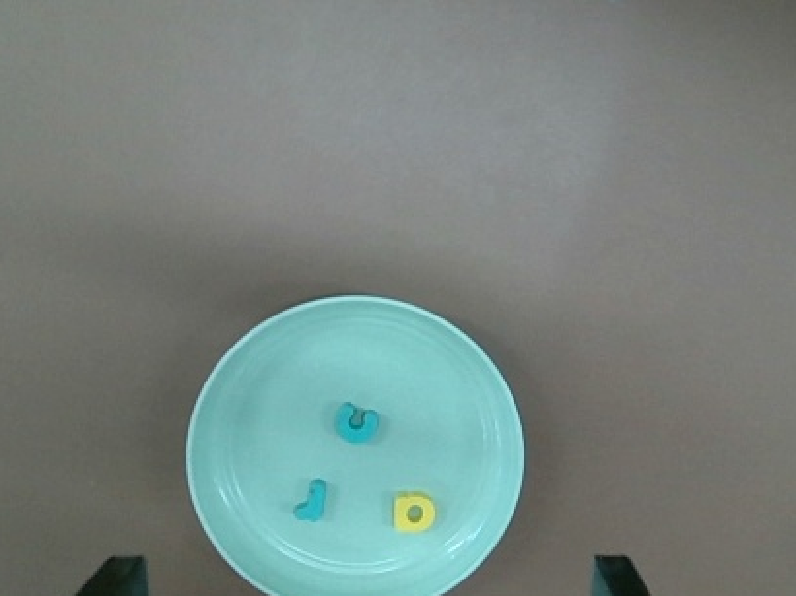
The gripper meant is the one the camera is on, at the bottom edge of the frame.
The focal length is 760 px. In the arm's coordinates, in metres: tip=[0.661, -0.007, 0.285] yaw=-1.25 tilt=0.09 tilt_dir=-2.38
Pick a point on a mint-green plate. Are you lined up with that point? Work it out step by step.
Mint-green plate: pixel (381, 356)
Going straight down, the gripper lands at: (382, 313)
Gap right in the image ≈ -0.001 m
Gap up in the image ≈ -0.029 m
Image right, in the arm's axes = (cos(yaw), sin(yaw)) = (cos(-1.25), sin(-1.25)) = (0.315, -0.949)
Image up, in the arm's axes = (-sin(yaw), cos(yaw)) = (0.949, 0.315)
Move = gap right · image right + gap up · image up = -0.001 · (0.315, -0.949) + (-0.029) · (0.949, 0.315) = (-0.028, -0.008) m
Goal = tip + move = (0.661, -0.007) + (-0.028, -0.008) = (0.633, -0.015) m
Length of the move = √((-0.028)² + (-0.008)²) = 0.029 m
Lined up (within 0.02 m)? 0.029 ≥ 0.02, so no
